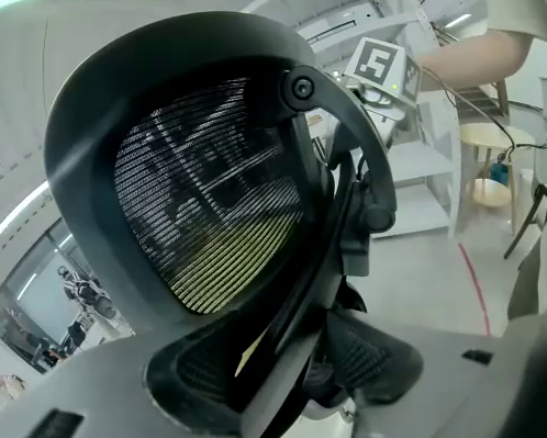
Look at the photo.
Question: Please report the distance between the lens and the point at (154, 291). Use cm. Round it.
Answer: 9

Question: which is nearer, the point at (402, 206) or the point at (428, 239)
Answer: point at (428, 239)

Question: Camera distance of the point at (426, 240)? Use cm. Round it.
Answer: 99

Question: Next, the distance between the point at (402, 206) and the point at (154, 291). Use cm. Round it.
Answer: 164

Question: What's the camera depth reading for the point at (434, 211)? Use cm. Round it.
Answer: 99

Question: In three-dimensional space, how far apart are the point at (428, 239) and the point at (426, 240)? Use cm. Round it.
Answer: 2

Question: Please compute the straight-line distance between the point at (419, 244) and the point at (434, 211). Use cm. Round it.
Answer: 30

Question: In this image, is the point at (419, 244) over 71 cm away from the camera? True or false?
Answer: true

